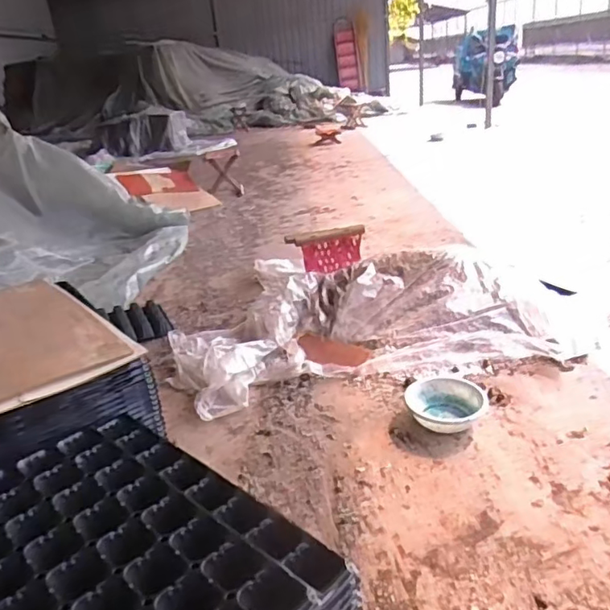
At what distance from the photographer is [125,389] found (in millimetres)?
944

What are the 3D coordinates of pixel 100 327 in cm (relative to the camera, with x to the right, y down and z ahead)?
(-38.0, 4.1, 102.2)

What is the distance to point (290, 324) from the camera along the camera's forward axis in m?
1.81

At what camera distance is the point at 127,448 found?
0.82m

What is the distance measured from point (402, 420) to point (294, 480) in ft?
1.13

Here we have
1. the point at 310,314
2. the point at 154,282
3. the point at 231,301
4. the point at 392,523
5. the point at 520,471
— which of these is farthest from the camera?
the point at 154,282

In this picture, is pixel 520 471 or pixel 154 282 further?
pixel 154 282

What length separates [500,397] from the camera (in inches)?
57.50

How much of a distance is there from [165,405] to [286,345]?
396mm

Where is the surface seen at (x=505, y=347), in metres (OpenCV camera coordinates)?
(0.605, 0.127, 1.656)

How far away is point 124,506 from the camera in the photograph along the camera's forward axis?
2.288 feet

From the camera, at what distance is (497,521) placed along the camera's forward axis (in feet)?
3.57

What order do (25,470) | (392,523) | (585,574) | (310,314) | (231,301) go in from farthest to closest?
(231,301) → (310,314) → (392,523) → (585,574) → (25,470)

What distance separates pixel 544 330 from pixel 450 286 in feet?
1.04

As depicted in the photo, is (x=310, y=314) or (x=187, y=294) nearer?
(x=310, y=314)

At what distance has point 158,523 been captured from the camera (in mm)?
670

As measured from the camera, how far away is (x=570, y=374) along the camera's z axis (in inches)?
61.81

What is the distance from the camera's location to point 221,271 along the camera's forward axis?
2.65 meters

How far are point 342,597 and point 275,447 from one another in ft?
2.43

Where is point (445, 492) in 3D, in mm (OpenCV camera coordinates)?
(300, 399, 1172)

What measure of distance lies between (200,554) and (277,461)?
683mm

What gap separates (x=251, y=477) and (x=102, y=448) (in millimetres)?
498

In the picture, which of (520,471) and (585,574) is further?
(520,471)
